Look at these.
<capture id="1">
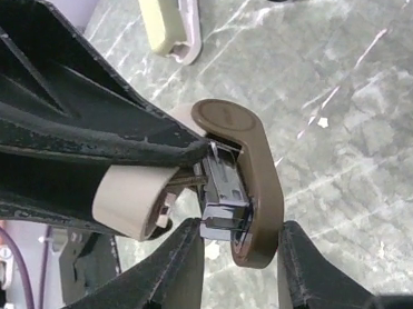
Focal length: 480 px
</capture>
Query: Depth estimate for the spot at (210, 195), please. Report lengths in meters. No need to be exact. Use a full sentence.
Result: The spot at (210, 195) lies at roughly 0.14 meters from the camera.
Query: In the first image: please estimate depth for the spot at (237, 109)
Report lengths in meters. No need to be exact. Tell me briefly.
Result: The depth of the spot at (237, 109) is 0.17 meters.
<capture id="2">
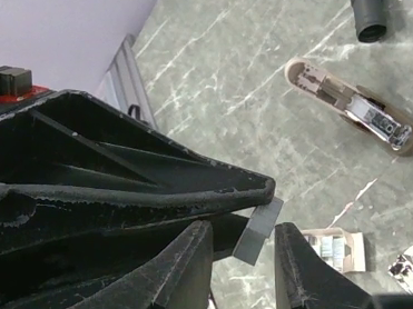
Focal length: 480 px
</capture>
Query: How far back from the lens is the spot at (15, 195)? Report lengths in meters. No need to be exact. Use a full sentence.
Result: The camera sees the spot at (15, 195) at a depth of 0.12 meters.
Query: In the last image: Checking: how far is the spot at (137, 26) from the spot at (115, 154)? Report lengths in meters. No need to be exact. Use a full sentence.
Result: From the spot at (137, 26) to the spot at (115, 154) it is 0.69 meters.
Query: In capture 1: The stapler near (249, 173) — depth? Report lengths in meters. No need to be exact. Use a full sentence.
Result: Relative to the camera, the stapler near (249, 173) sits at a depth of 0.15 meters.
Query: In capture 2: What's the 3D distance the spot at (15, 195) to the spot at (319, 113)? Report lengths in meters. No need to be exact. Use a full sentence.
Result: The distance from the spot at (15, 195) to the spot at (319, 113) is 0.34 meters.
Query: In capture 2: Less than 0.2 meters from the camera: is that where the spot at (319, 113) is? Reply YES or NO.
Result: NO
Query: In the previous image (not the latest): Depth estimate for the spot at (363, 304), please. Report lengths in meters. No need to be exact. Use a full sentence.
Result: The spot at (363, 304) appears at a camera distance of 0.08 meters.
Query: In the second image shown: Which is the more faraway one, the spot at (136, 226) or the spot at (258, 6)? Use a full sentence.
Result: Of the spot at (136, 226) and the spot at (258, 6), the one sitting further away is the spot at (258, 6).
